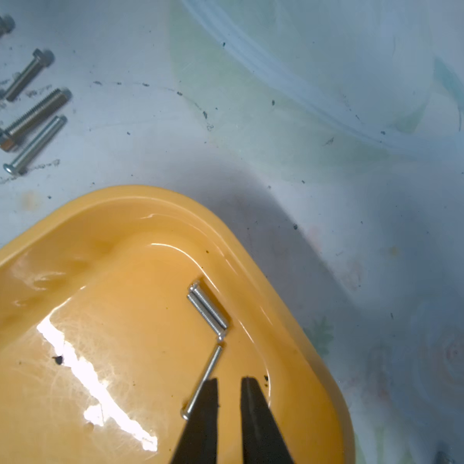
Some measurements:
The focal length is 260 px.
Q: Fingertips to the silver-grey metal screw @ (x=14, y=168): how far?
1. 0.173 metres 2. 0.348 metres
A: 1. 0.173 metres
